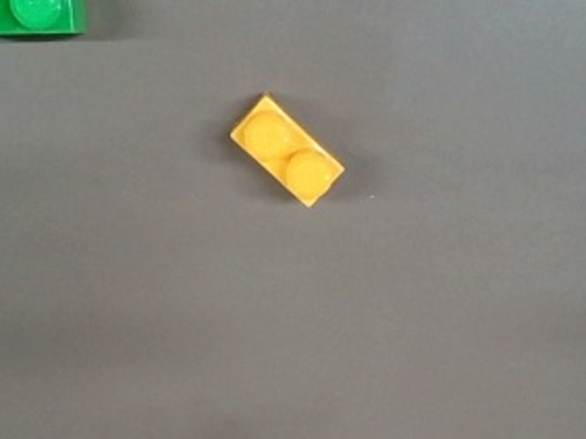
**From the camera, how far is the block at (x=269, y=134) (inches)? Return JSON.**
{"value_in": 18}

